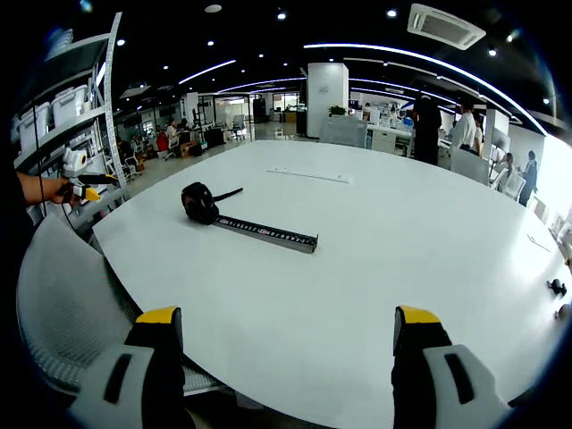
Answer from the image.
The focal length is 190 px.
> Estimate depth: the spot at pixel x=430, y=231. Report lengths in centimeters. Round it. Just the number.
35
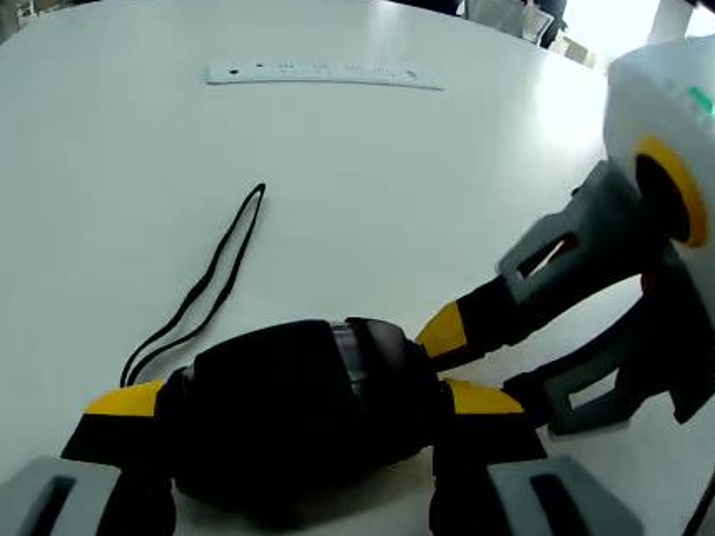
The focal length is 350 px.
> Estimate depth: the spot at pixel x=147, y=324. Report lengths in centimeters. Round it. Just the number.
15
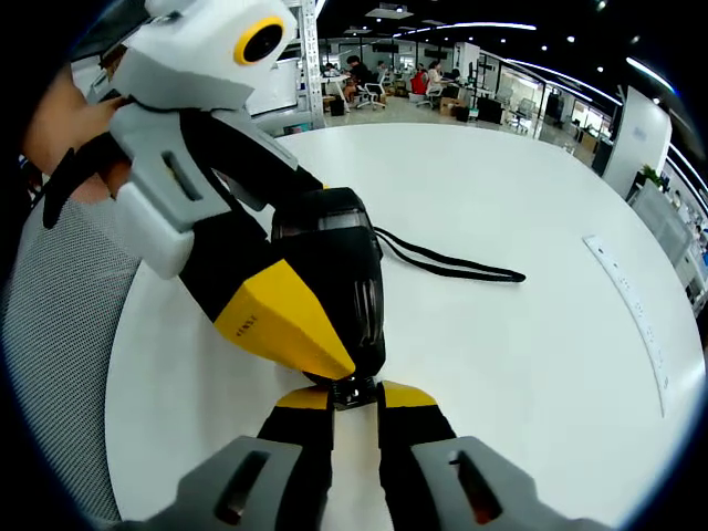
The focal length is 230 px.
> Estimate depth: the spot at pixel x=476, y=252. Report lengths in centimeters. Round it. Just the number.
19
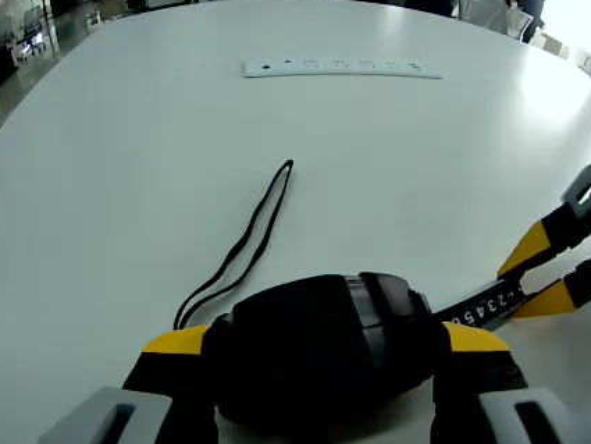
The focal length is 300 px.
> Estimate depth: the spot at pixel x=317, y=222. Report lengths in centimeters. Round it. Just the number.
19
